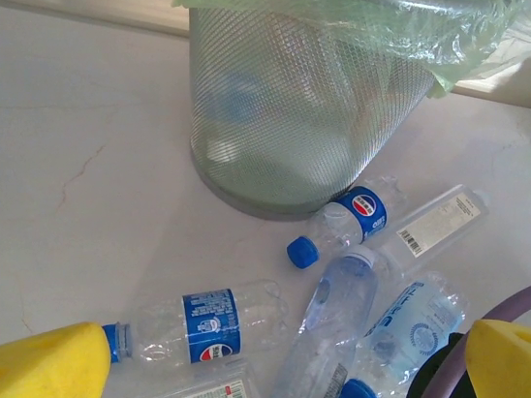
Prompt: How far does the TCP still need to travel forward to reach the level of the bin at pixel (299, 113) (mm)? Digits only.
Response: 223

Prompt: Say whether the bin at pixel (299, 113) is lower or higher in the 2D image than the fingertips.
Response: higher

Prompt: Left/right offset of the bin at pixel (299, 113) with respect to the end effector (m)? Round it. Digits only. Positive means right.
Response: 0.01

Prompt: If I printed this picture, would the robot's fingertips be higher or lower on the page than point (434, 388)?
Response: higher

